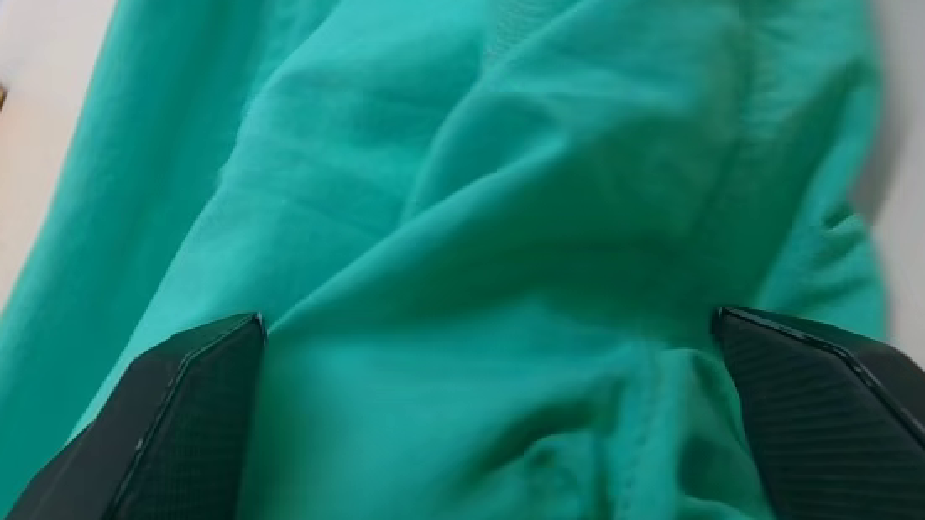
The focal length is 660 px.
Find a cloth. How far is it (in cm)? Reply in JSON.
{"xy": [480, 130], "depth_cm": 9.3}
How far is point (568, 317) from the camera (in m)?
0.093
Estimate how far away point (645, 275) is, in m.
0.097
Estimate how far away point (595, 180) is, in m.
0.089
